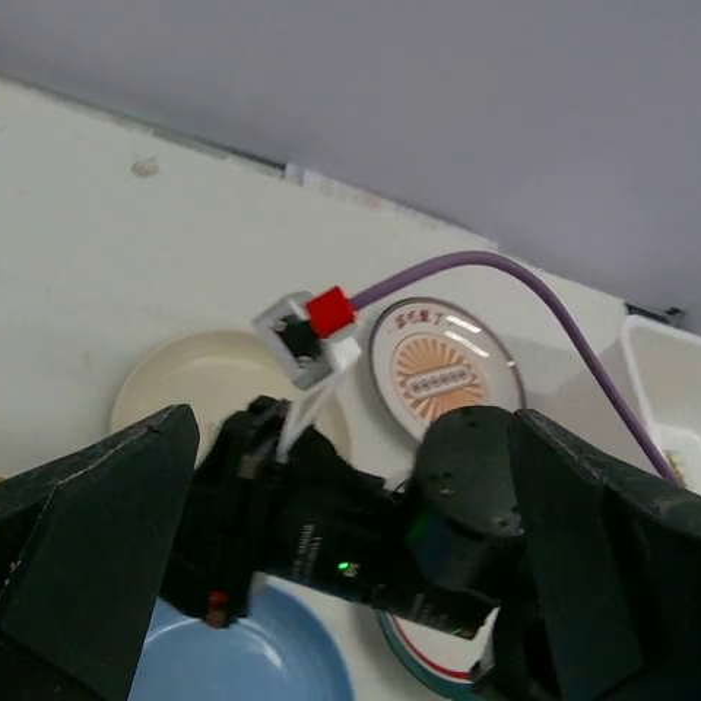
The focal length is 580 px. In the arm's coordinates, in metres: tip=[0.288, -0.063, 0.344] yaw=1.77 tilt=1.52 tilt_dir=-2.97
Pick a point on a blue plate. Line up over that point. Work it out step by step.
Blue plate: pixel (279, 653)
Where the gripper would land: (205, 560)
Offset right in the image ~ 0.104 m
Offset up in the image ~ -0.005 m
Image right, in the arm's axes = (cos(yaw), sin(yaw)) = (cos(1.77), sin(1.77)) = (-0.198, 0.980)
Image up, in the arm's axes = (-sin(yaw), cos(yaw)) = (-0.980, -0.198)
Move = offset right * image right + offset up * image up = 0.104 * (-0.198, 0.980) + (-0.005) * (-0.980, -0.198) = (-0.016, 0.103) m
Target = tip + move = (0.288, -0.063) + (-0.016, 0.103) = (0.272, 0.040) m
Distance to move = sqrt((-0.016)**2 + 0.103**2) = 0.104 m
Lined up to begin with (within 0.02 m)? 0.104 >= 0.02, so no
